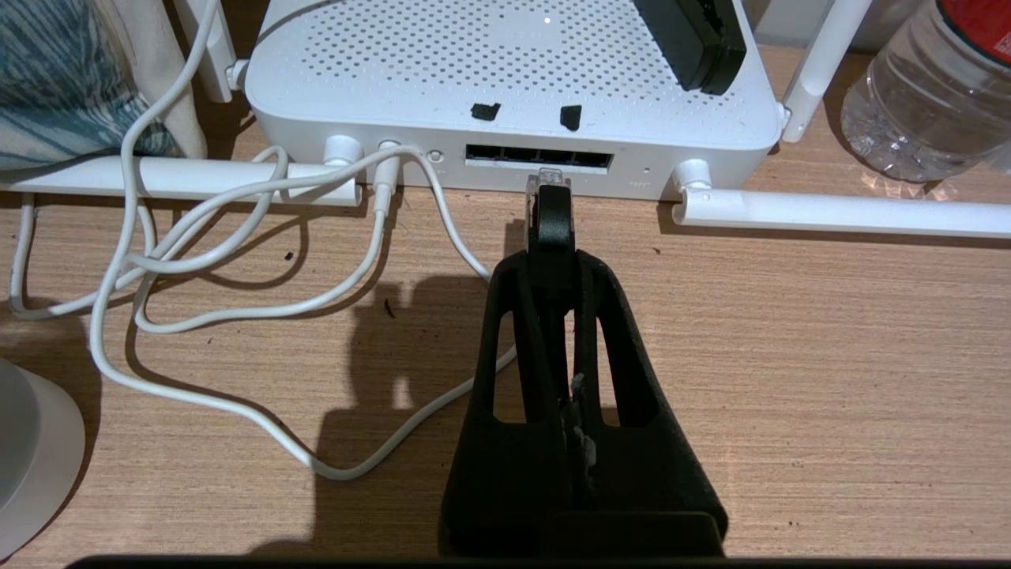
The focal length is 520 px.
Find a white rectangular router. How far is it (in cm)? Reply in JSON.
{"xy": [373, 69], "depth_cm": 18.5}
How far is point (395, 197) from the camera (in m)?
0.203
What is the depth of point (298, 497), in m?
0.149
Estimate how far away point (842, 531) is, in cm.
15.8
